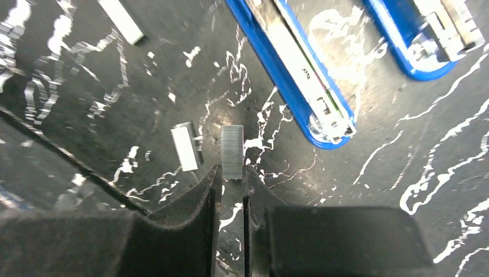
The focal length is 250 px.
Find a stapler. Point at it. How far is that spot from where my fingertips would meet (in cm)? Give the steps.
Where the fingertips would meet: at (231, 170), depth ≈ 14.9 cm
Stapler: at (316, 103), depth ≈ 15.9 cm
Ahead = object depth - fingertip depth = 15.9 - 14.9 = 1.0 cm
Right of the fingertips ≈ 5.3 cm
Down from the fingertips ≈ -4.1 cm
Total distance = √(ahead² + right² + down²) = √(1.0² + 5.3² + (-4.1)²) = 6.8 cm
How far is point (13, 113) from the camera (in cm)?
20.8
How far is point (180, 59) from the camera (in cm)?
18.6
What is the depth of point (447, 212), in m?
0.198
